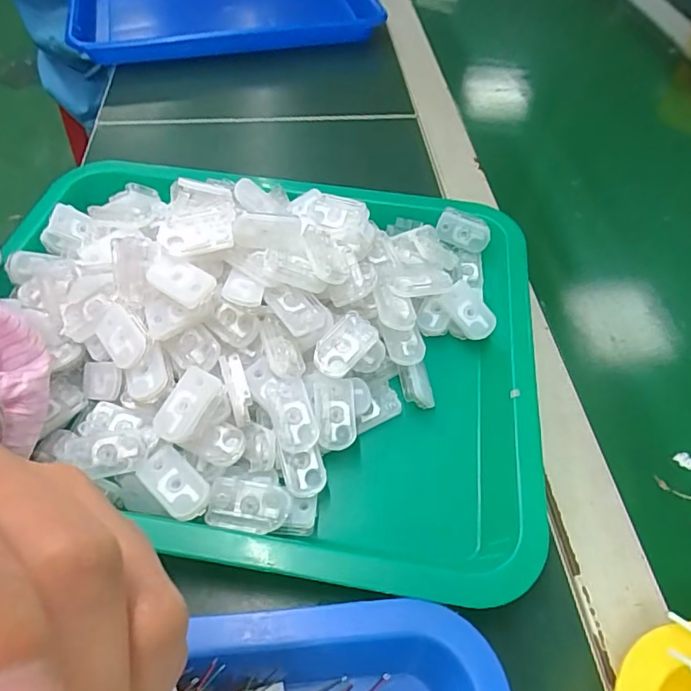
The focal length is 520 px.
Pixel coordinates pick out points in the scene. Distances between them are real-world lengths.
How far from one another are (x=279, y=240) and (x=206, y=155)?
27.2 centimetres

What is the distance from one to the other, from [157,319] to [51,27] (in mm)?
1068

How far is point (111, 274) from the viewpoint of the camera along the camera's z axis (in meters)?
0.286

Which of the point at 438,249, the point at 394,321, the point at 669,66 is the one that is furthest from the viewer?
the point at 669,66

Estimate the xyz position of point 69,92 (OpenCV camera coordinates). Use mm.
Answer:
(-601, -552, 1125)

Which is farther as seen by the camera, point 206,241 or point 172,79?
point 172,79

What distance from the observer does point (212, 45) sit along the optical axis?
0.545 metres

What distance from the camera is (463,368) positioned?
31.4cm

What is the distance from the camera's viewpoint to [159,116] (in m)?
0.478

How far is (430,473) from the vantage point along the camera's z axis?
0.285 metres

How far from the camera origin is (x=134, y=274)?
27.6 cm

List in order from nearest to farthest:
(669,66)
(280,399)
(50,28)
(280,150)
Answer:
(280,399) < (280,150) < (669,66) < (50,28)

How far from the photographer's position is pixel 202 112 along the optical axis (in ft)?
1.564

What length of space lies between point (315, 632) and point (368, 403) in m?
0.117

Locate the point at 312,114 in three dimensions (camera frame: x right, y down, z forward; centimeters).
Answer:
(-3.1, -21.6, 48.3)

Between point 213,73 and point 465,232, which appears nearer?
point 465,232

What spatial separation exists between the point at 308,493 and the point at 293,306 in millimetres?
97

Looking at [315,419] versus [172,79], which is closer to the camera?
[315,419]

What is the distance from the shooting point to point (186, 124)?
0.480m

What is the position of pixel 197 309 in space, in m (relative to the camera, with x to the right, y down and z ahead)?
(-0.075, -0.018, 0.263)

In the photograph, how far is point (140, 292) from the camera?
0.278 m

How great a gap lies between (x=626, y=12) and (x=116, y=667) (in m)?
0.998

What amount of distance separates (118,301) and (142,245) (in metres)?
0.035
